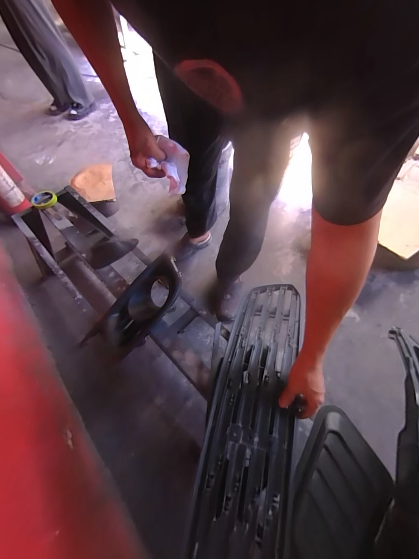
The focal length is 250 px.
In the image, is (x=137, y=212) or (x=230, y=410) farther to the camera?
(x=137, y=212)

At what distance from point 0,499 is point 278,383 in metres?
0.594

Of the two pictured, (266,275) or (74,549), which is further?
(266,275)

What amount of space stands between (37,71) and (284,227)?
2159mm

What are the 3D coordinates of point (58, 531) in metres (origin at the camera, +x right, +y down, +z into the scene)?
(-0.310, 0.518, 0.505)

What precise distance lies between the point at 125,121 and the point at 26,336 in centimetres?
94.2

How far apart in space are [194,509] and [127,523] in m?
0.417

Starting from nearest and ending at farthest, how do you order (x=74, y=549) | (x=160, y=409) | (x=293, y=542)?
(x=293, y=542)
(x=74, y=549)
(x=160, y=409)

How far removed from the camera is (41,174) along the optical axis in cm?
160.1

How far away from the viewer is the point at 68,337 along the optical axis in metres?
1.064

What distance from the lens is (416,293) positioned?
1052 mm

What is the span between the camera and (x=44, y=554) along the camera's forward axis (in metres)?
0.451

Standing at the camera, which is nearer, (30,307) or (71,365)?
(71,365)

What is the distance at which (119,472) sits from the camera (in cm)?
76.6

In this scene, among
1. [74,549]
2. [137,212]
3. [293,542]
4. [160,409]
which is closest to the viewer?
[293,542]

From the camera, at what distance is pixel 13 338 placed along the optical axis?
93.6cm

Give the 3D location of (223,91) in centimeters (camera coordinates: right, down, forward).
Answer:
(1.6, -20.4, 26.6)

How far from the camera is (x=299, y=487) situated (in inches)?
18.92

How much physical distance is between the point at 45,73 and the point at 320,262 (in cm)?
245.2

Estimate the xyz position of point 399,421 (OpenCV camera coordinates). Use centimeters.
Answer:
(61.7, 46.1, 79.8)

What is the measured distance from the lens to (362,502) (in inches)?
18.07

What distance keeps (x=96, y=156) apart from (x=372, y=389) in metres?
2.059

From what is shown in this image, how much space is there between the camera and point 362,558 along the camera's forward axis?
41.9cm
